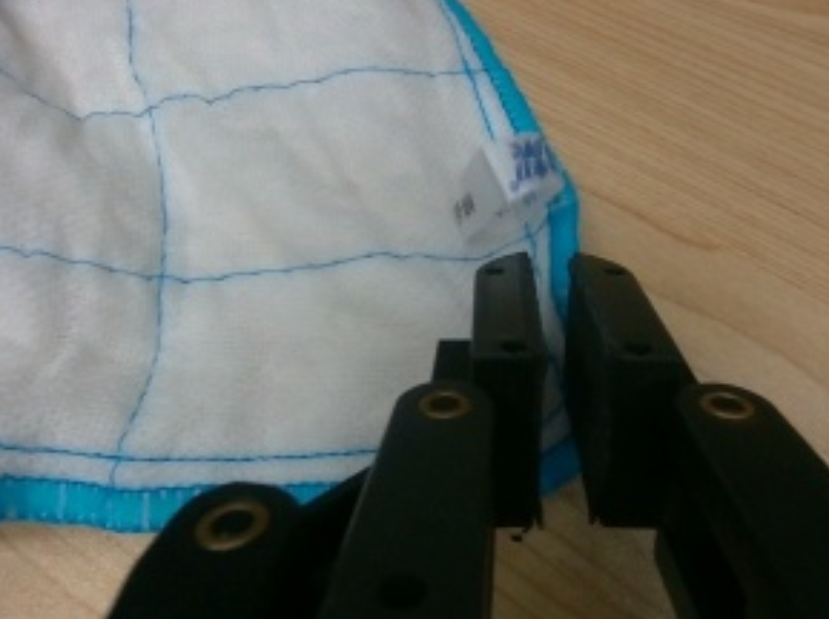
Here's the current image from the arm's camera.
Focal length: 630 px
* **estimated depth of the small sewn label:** 10.7 centimeters.
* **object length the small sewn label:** 1.9 centimeters.
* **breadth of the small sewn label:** 1.3 centimeters.
